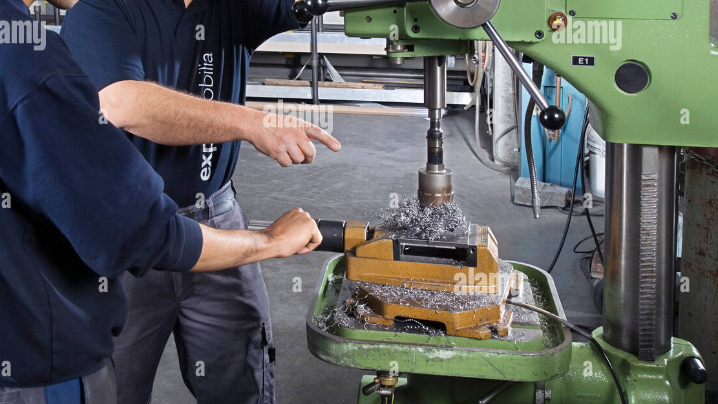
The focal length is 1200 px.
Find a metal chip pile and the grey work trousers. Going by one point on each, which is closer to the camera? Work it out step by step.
Metal chip pile: at (424, 220), depth ≈ 200.8 cm
Grey work trousers: at (200, 333), depth ≈ 246.0 cm
Depths: 200.8 < 246.0
Closer to the camera: metal chip pile
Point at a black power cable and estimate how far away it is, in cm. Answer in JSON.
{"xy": [574, 184], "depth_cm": 277.0}
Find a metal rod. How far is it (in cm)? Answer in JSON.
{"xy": [639, 249], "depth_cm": 203.5}
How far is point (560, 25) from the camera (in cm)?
188.8
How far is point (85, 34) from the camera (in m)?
2.286
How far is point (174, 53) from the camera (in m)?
2.418
